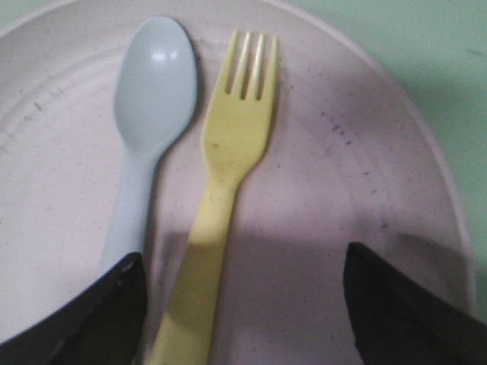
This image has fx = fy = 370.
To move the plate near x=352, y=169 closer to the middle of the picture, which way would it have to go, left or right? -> left
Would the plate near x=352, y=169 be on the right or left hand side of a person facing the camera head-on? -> left
